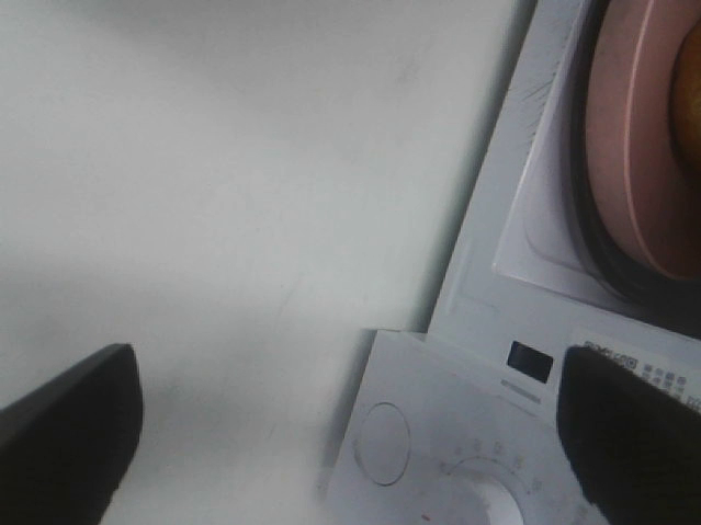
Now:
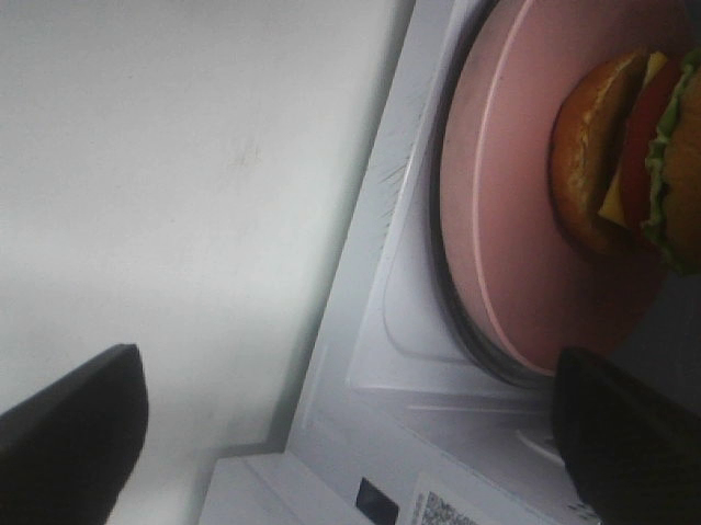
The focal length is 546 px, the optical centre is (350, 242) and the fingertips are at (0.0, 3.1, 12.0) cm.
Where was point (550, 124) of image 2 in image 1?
[674, 56]
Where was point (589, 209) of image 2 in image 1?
out of view
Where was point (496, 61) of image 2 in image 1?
out of view
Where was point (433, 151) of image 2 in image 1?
[576, 71]
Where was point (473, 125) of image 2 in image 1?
[631, 33]
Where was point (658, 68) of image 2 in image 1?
out of view
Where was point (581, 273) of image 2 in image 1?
[688, 202]
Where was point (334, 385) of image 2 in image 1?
[479, 271]
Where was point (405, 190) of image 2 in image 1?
[550, 103]
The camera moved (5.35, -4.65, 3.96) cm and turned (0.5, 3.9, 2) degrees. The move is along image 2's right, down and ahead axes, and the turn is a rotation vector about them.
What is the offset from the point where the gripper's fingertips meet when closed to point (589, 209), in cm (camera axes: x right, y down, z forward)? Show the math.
Match in image 1: out of view, so can't triangulate
Depth ≈ 27.4 cm
Right of the camera = (x - centre x) × depth / focal length = (589 - 350) × 27.4 / 546 = 12.0 cm
Down from the camera = (y - centre y) × depth / focal length = (209 - 242) × 27.4 / 546 = -1.7 cm
From the fingertips = (right, down, depth) - fingertips = (12.0, -1.7, 27.4) - (0.0, 3.1, 12.0) = (12.0, -4.8, 15.4) cm
Would the fingertips close on that exact spot? no
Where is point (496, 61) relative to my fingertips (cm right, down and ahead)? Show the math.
Match in image 1: out of view, so can't triangulate
Depth ≈ 20.2 cm
Right of the camera = (x - centre x) × depth / focal length = (496 - 350) × 20.2 / 546 = 5.4 cm
Down from the camera = (y - centre y) × depth / focal length = (61 - 242) × 20.2 / 546 = -6.7 cm
From the fingertips = (right, down, depth) - fingertips = (5.4, -6.7, 20.2) - (0.0, 3.1, 12.0) = (5.4, -9.8, 8.2) cm
Would the fingertips close on that exact spot? no
